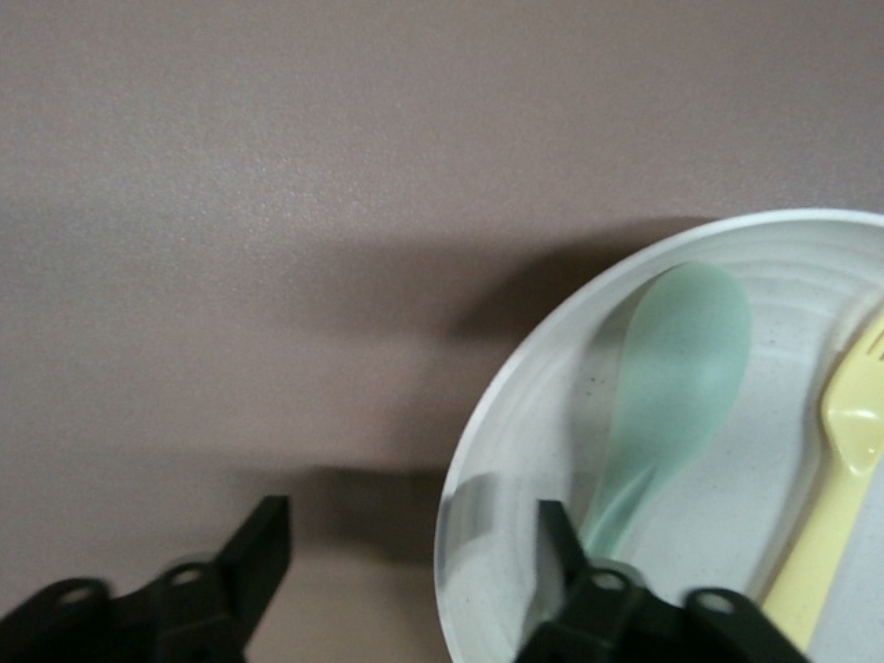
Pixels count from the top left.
- Scanning the image right to left, which of the fork at pixel <846, 456> or the spoon at pixel <677, 373> would the arm reach last?
(A) the spoon
(B) the fork
- A
- Starting at the fork at pixel <846, 456> in the picture, which horizontal direction leads toward the spoon at pixel <677, 373>, right or left?
(A) left
(B) right
- A
